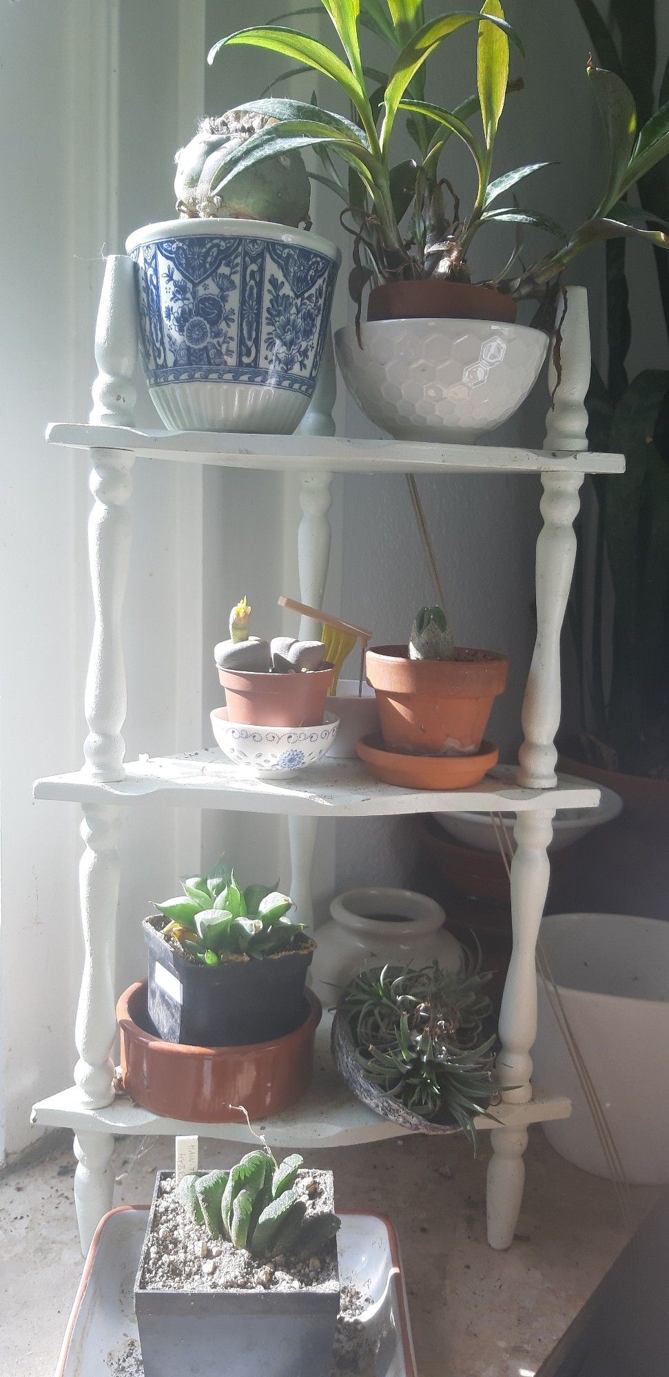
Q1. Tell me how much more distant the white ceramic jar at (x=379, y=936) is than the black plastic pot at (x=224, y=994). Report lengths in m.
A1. 0.156m.

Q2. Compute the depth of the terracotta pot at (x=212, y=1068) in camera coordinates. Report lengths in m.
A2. 0.859m.

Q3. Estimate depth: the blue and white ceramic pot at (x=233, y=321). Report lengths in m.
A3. 0.801m.

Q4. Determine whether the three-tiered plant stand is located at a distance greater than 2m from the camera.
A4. No.

